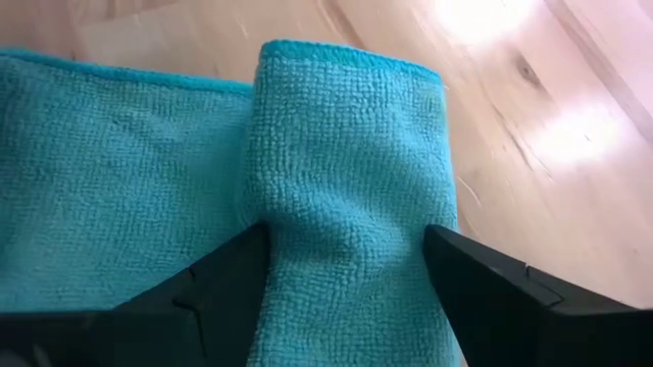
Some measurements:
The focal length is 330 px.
What move in the plane perpendicular to the gripper's axis makes the tool tip face the turquoise towel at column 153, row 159 head-on? A rough figure will do. 7 centimeters left, 2 centimeters up
If the hand keeps moving straight where it points, how far until the fingertips are level with the turquoise towel? A rough figure will do. 1 centimeter
